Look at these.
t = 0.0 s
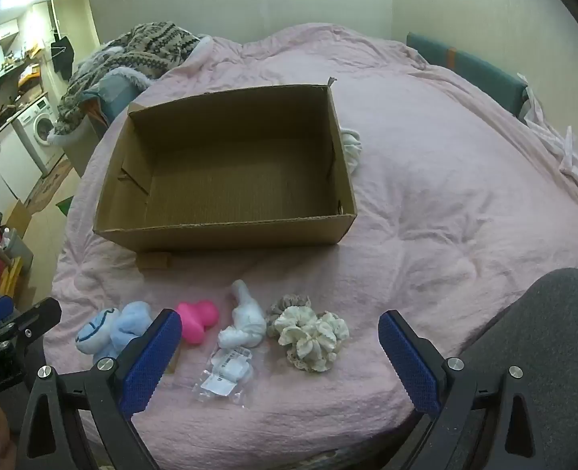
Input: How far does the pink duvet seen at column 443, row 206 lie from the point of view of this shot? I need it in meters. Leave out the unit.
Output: 0.323
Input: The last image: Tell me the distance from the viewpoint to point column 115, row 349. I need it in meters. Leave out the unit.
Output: 0.176
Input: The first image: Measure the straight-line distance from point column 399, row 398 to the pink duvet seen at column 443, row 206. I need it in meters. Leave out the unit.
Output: 0.283
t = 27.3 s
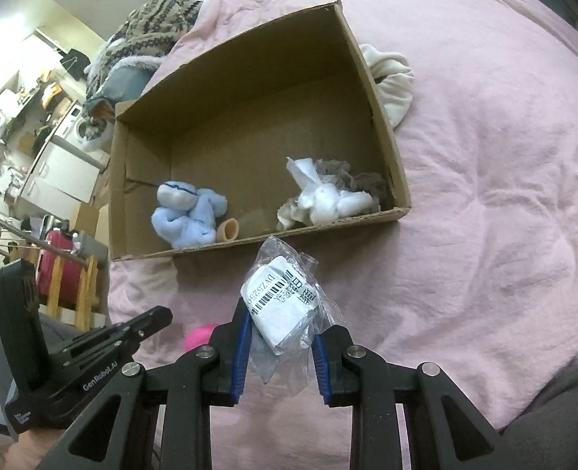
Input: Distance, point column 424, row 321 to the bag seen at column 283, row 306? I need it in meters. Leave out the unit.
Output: 0.118
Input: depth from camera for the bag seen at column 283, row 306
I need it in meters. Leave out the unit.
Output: 0.102
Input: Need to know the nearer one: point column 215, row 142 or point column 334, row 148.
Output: point column 334, row 148
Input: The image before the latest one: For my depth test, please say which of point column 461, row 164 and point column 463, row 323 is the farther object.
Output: point column 461, row 164
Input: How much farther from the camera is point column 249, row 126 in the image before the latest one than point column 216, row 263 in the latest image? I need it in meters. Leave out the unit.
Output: 0.071
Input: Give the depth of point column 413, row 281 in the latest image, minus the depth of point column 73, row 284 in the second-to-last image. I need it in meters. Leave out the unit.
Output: -0.106
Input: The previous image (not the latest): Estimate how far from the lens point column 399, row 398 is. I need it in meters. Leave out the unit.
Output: 0.160
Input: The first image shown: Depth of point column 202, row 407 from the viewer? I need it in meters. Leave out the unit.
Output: 0.168
